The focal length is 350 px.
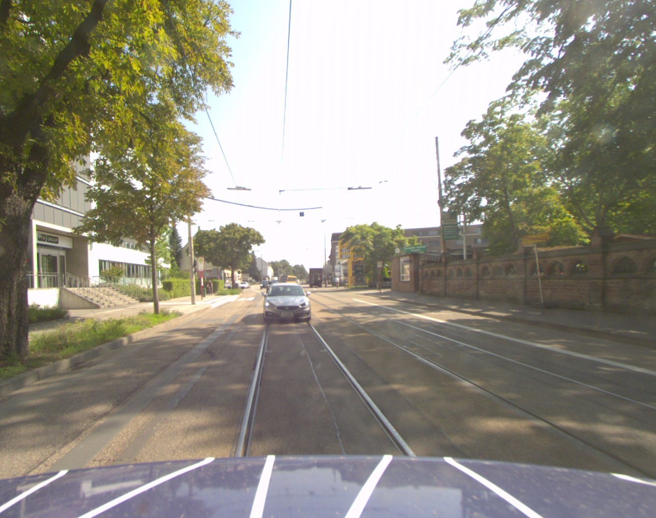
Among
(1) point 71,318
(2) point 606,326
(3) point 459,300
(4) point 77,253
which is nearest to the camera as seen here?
(2) point 606,326

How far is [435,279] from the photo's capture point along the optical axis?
81.6 ft

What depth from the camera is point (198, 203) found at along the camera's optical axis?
14877 mm

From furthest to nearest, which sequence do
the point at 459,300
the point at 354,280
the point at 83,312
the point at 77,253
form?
the point at 354,280 → the point at 77,253 → the point at 459,300 → the point at 83,312

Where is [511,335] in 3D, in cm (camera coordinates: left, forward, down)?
(-488, 1038, 214)

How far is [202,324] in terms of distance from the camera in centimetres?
1321

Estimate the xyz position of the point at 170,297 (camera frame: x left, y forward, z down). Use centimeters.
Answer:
(1355, 2743, 320)

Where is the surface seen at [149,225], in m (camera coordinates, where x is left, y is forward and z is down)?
(7.21, 12.95, -1.36)

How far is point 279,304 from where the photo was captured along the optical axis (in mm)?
12927

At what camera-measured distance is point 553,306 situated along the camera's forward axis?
1472cm

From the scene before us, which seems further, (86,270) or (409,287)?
(409,287)

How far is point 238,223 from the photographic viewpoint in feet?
152

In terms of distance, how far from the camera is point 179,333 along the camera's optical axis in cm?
1115

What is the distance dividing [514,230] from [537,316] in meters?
8.57

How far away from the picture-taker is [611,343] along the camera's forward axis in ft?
31.2

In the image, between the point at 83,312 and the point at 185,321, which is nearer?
the point at 185,321

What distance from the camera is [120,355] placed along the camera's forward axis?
7.76 m

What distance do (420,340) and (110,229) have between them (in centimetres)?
1110

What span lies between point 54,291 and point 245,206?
12836 mm

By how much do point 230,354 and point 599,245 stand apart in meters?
12.5

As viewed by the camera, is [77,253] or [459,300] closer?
[459,300]

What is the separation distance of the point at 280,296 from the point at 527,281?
10522 mm

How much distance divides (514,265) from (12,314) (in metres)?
18.3
